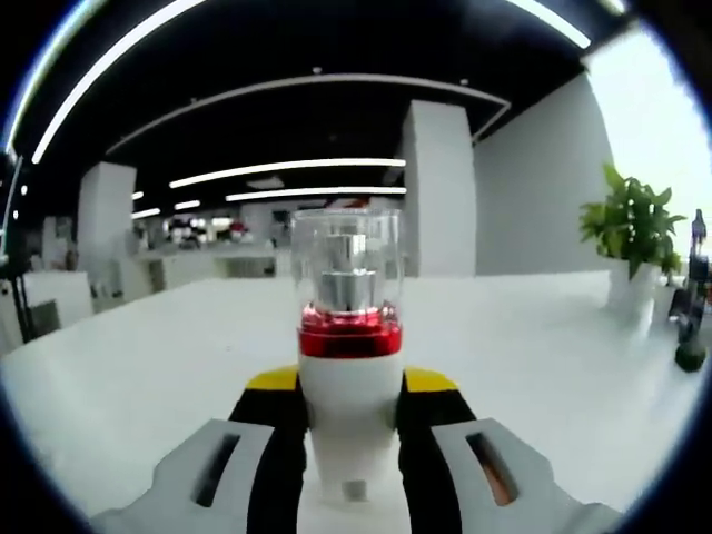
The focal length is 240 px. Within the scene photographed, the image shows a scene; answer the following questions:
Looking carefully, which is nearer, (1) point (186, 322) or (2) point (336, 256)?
(2) point (336, 256)

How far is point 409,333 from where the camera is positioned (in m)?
0.37

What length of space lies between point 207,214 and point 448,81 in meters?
5.57

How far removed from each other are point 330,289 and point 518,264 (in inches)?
123.75

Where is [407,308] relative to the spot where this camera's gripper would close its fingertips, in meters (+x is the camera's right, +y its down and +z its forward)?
(0.106, 0.038, 0.374)

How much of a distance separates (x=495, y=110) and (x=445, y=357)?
3384 mm

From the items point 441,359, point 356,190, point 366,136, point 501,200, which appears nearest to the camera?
point 441,359

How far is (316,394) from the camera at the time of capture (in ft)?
0.25

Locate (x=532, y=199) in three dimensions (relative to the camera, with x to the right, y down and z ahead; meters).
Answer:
(2.065, -0.768, 2.087)

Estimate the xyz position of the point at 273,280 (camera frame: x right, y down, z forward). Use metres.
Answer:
(-0.294, 0.054, 0.826)

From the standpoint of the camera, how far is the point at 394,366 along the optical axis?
7.9cm

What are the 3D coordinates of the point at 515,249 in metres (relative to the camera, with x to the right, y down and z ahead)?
(2.062, -0.207, 2.506)

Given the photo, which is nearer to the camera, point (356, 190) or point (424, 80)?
point (424, 80)

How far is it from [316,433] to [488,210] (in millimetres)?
3821

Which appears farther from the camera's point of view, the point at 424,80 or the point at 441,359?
the point at 424,80

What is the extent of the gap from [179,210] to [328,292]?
6.16 m

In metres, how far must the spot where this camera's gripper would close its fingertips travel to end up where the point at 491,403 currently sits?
0.15

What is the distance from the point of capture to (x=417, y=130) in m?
2.29

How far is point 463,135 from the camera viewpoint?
226.0 cm

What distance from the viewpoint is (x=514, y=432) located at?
0.13 metres

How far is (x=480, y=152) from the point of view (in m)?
3.19

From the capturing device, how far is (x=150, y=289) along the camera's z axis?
2.53 meters

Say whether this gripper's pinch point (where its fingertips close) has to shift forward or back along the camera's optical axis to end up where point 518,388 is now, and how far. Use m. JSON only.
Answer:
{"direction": "forward", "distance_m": 0.056}

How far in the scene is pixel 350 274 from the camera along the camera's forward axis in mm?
76

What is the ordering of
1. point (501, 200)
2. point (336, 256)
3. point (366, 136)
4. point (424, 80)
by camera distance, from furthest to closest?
point (366, 136), point (501, 200), point (424, 80), point (336, 256)

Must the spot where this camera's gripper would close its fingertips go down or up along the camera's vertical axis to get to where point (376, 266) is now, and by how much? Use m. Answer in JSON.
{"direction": "up", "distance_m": 0.055}

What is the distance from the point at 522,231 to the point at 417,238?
4.562ft
